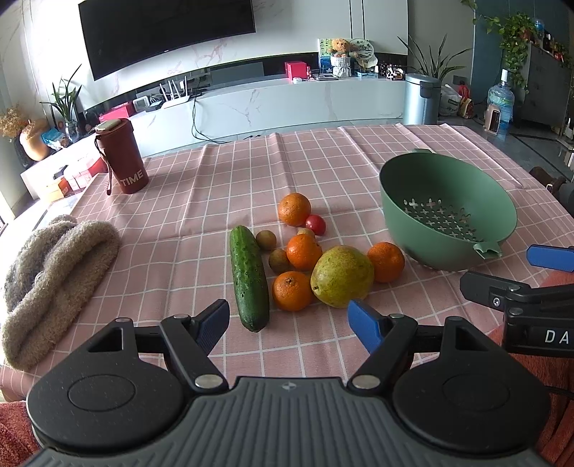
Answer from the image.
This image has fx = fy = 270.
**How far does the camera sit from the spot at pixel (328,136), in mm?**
Maybe 598 mm.

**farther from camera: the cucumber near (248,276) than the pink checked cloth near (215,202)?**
no

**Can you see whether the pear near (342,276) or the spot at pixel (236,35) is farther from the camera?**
The spot at pixel (236,35), I'd say.

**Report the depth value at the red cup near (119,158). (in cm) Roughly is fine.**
45 cm from the camera.

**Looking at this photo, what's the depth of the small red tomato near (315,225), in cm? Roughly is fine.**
Maybe 35 cm.

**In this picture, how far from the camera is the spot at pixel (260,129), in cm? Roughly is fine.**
The spot at pixel (260,129) sits about 170 cm away.

